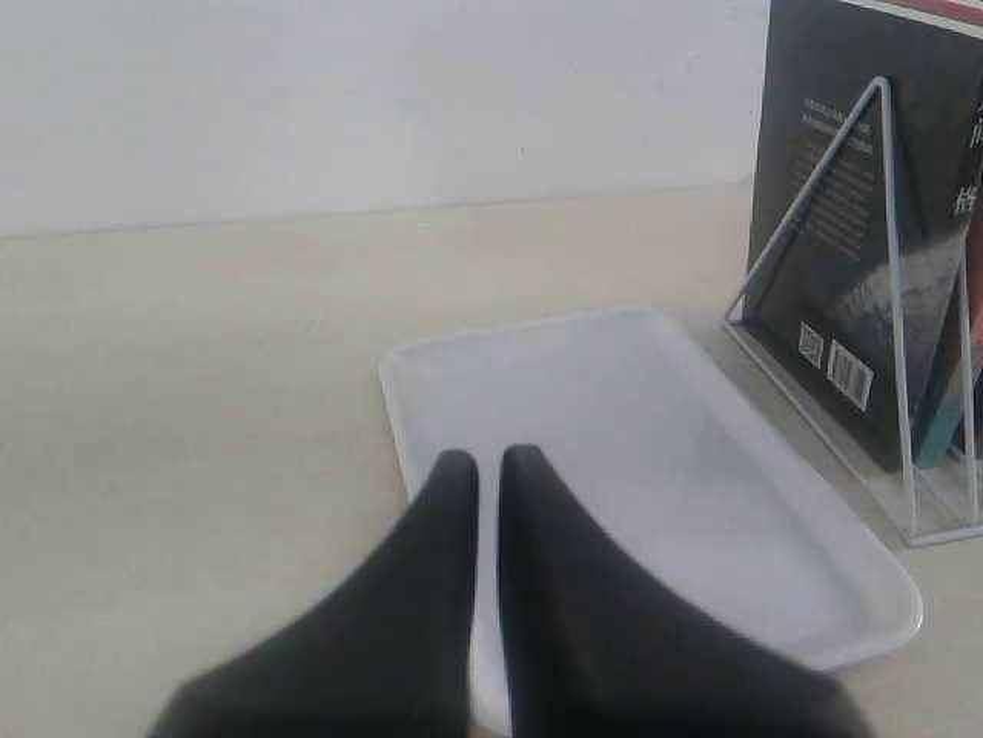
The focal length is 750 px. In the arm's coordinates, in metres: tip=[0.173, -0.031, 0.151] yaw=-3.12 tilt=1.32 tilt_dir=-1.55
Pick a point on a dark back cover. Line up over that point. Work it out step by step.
Dark back cover: pixel (837, 260)
Spot straight below the gripper: below the image
Gap right in the image ≈ 0.172 m
Gap up in the image ≈ 0.251 m
Image right, in the arm's axes = (cos(yaw), sin(yaw)) = (cos(-3.12), sin(-3.12)) = (-1.000, -0.022)
Image up, in the arm's axes = (-sin(yaw), cos(yaw)) = (0.022, -1.000)
Move = gap right * image right + gap up * image up = 0.172 * (-1.000, -0.022) + 0.251 * (0.022, -1.000) = (-0.166, -0.255) m
New position = tip + move = (0.173, -0.031) + (-0.166, -0.255) = (0.007, -0.286) m
Distance to move = sqrt((-0.166)^2 + (-0.255)^2) = 0.304 m
Already lined up (within 0.02 m)? 0.304 >= 0.02, so no
